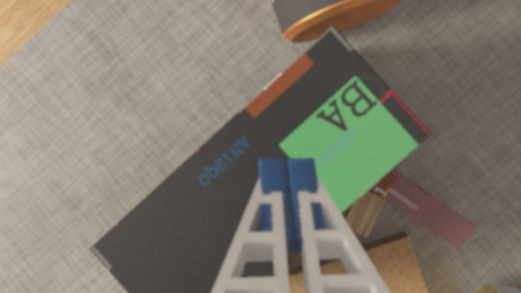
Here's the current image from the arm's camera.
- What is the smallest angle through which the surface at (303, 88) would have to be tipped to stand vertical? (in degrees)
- About 90 degrees.
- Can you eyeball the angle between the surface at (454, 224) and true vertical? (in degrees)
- About 90 degrees.
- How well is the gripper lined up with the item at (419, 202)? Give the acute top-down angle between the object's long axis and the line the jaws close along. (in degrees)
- About 36 degrees.
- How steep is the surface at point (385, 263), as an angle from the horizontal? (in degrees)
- About 0 degrees.
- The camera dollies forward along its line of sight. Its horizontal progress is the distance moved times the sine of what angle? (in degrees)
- About 7 degrees.
